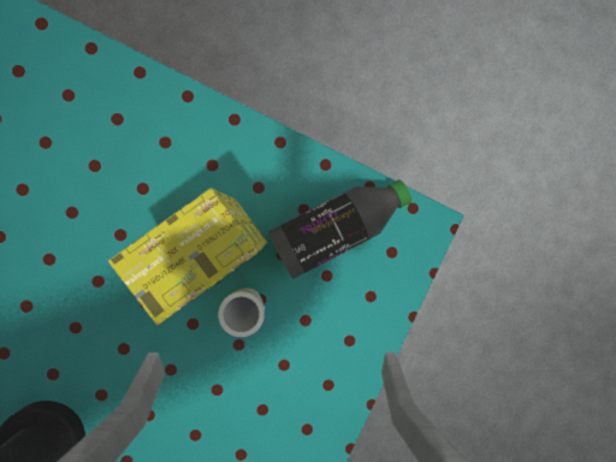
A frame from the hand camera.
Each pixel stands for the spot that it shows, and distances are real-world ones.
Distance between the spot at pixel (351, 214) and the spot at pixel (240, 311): 17.1 centimetres
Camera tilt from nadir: 4°
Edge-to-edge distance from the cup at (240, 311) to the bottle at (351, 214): 4.0 centimetres
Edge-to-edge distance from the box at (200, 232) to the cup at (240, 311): 2.0 centimetres
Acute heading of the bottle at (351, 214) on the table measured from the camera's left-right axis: 27°
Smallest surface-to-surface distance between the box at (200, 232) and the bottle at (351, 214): 0.9 centimetres
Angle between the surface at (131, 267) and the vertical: 90°
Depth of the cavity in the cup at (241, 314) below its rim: 6.4 centimetres
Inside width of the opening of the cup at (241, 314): 3.6 centimetres
